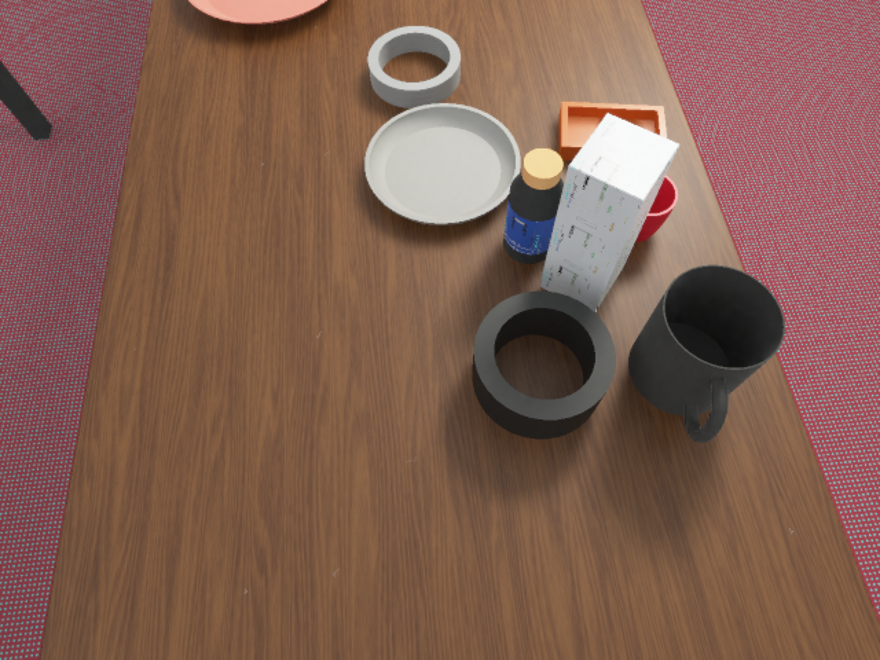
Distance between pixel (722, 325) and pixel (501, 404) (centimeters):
19.5
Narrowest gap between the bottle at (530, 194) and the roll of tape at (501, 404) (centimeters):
5.6
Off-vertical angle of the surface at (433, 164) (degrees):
90
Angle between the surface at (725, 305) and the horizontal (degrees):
90
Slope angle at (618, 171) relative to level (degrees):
0
